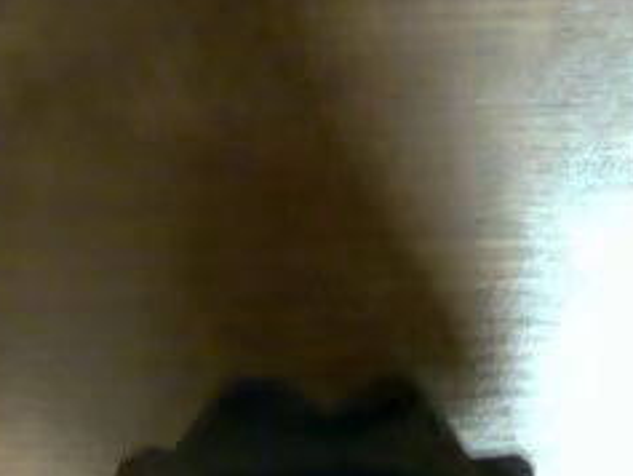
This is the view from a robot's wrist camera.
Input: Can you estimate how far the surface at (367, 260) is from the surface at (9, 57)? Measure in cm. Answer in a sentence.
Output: The actual distance between the surface at (9, 57) and the surface at (367, 260) is close to 4.1 cm.
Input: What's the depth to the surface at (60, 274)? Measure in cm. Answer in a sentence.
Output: In camera coordinates, the surface at (60, 274) has a depth of 9.4 cm.
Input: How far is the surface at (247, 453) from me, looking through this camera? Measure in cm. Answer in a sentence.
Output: The surface at (247, 453) appears at a camera distance of 8.5 cm.
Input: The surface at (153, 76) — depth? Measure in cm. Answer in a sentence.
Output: The surface at (153, 76) lies at roughly 8.3 cm from the camera.
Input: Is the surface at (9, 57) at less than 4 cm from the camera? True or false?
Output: false
